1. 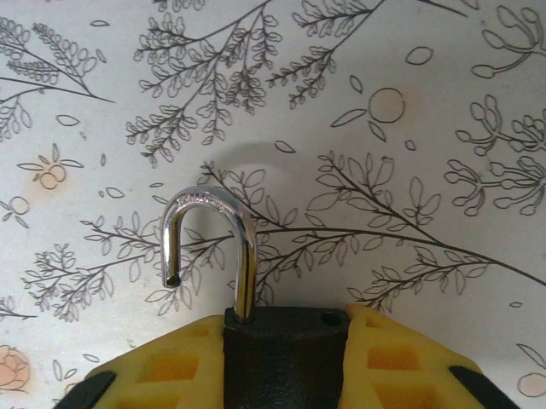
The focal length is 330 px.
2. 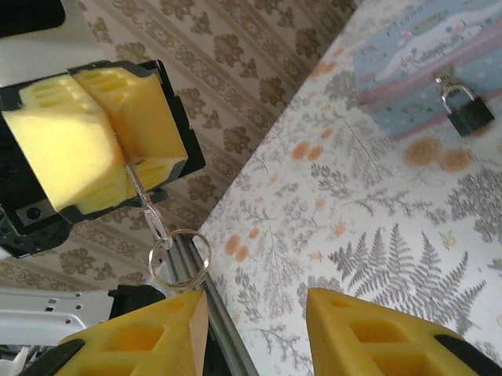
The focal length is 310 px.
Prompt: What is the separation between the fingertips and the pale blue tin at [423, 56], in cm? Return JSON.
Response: {"result_cm": 33.5}

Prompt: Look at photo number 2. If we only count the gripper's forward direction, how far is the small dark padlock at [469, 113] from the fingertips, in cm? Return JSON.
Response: {"result_cm": 23.5}

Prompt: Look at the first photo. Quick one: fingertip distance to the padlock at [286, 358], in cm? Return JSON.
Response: {"result_cm": 1.6}

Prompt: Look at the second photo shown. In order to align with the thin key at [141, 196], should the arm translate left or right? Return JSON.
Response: {"result": "left"}

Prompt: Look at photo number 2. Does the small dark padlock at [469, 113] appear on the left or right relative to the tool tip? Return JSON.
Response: {"result": "right"}

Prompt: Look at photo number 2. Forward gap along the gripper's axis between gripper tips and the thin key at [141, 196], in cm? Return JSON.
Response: {"result_cm": 2.3}

